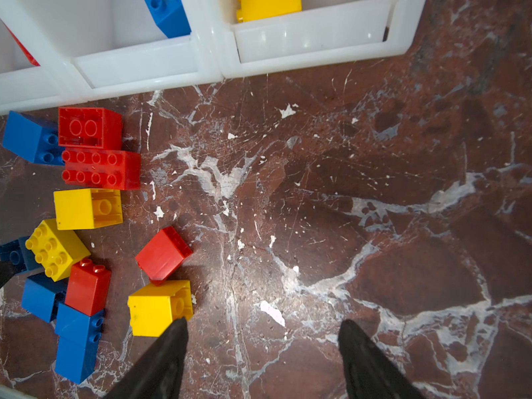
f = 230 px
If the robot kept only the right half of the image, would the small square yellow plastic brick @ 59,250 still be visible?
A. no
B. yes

A

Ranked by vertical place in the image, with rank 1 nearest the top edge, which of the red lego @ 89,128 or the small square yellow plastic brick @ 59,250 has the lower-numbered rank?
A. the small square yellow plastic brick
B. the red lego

B

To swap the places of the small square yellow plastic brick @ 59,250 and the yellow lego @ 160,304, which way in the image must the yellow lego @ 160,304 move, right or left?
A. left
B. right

A

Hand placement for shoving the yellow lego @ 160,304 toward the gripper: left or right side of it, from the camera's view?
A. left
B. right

A

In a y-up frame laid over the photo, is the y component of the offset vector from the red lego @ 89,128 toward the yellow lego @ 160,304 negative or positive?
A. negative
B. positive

A

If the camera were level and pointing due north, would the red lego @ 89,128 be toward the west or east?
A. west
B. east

A

